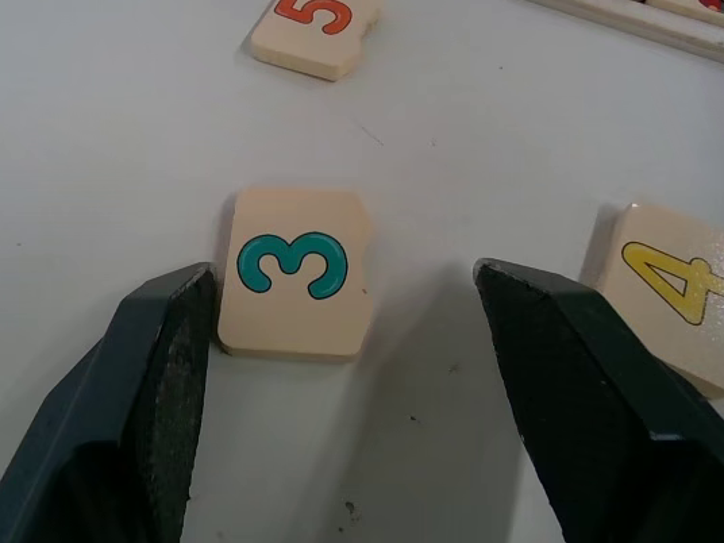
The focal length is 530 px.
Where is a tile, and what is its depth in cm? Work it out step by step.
Position in the image: (295, 297)
Edges: (226, 269), (363, 277)
Size in the image = √((363 − 226)² + (277 − 269)²) = 137 px
True size ≈ 2.6 cm
Depth = focal length × true size / size in the image = 530 × 2.6 / 137 = 10.1 cm
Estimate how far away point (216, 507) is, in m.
0.081
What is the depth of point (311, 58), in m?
0.133
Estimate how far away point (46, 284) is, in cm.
9.9
